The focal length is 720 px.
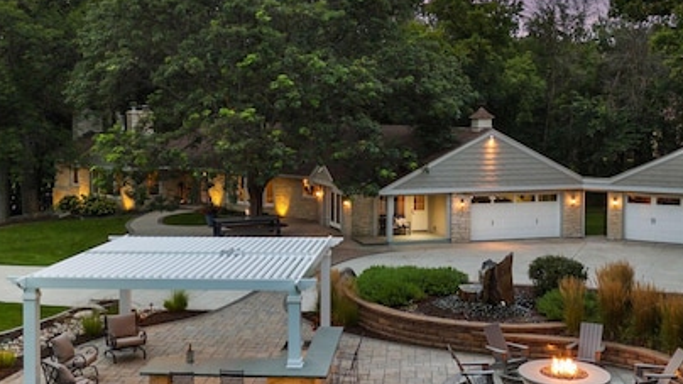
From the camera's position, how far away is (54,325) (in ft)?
51.1

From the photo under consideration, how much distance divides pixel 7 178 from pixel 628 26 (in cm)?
3436

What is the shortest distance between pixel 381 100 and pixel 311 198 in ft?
27.4

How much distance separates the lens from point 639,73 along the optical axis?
36820mm

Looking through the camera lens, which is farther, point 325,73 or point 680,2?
point 680,2

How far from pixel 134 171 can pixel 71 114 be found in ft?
47.4

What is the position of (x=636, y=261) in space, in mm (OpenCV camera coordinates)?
(9450, 2218, 22707)

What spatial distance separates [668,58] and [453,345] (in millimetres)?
22686

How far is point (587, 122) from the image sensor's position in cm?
3580

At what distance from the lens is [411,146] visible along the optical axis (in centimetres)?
2979

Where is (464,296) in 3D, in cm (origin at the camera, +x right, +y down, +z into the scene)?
(264, 226, 1538)

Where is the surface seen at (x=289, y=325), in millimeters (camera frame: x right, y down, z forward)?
(-710, 1849, 9961)

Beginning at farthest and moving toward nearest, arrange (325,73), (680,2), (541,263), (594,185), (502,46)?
(502,46), (680,2), (594,185), (325,73), (541,263)

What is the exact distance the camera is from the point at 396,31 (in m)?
27.4

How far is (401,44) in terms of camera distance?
88.0 feet

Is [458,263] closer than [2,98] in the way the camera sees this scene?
Yes

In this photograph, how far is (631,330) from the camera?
1269cm

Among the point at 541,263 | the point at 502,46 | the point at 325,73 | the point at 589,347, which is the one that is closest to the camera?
the point at 589,347

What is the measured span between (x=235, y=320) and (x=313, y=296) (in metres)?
2.56

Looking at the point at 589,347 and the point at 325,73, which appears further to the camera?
the point at 325,73

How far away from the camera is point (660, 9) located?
114ft

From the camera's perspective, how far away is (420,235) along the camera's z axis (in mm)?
28817

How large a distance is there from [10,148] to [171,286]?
1054 inches
